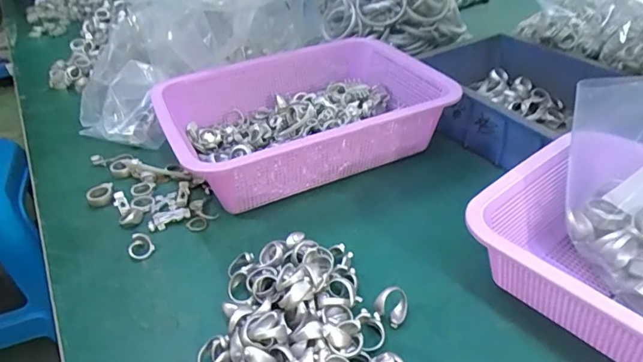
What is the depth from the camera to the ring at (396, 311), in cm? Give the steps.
Opposite edges: (378, 295), (405, 319)
Real span across the view: about 2.8 cm
Span in the image = sqrt((405 - 378)^2 + (319 - 295)^2) = 36 px
Focal length: about 470 px
Depth = focal length * real span / span in the image = 470 * 2.8 / 36 = 36.6 cm
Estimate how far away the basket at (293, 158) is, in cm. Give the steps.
Opposite edges: (178, 163), (444, 75)
Real span across the view: about 32.5 cm
Span in the image = sqrt((444 - 178)^2 + (163 - 75)^2) = 280 px
Depth = focal length * real span / span in the image = 470 * 32.5 / 280 = 54.6 cm
